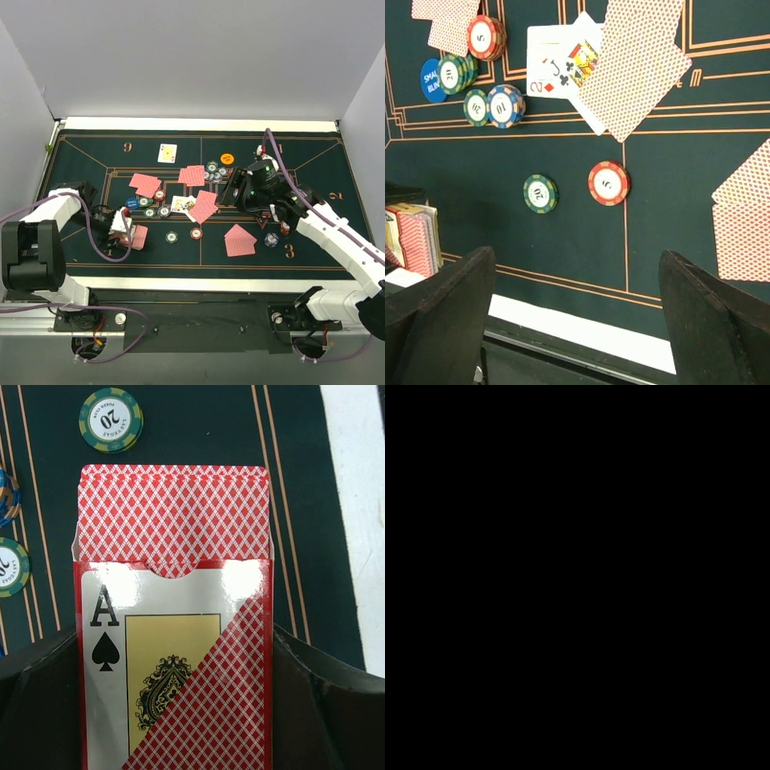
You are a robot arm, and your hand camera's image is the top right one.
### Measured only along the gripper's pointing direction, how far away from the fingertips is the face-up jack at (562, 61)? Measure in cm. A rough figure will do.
Approximately 24 centimeters.

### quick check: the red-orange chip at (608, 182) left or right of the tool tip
Right.

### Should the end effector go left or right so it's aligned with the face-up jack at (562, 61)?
Left.

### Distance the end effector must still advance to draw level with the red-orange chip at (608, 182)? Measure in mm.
Approximately 154 millimeters.

